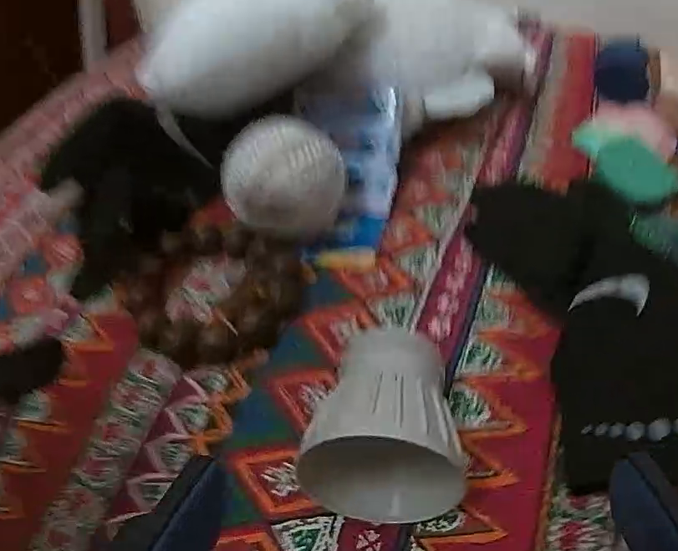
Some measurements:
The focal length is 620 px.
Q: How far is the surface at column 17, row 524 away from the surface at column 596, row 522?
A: around 241 mm
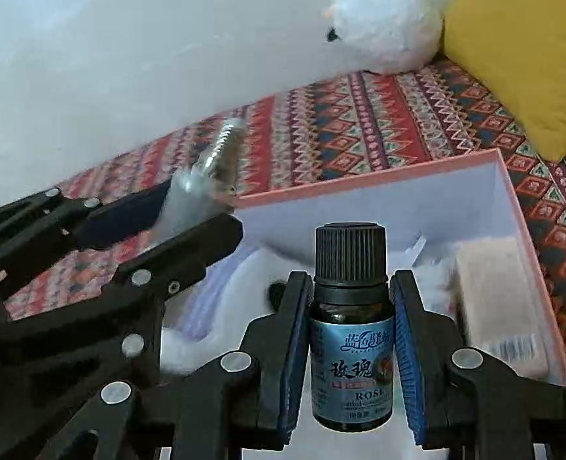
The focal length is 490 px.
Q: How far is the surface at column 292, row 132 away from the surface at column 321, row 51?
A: around 174 mm
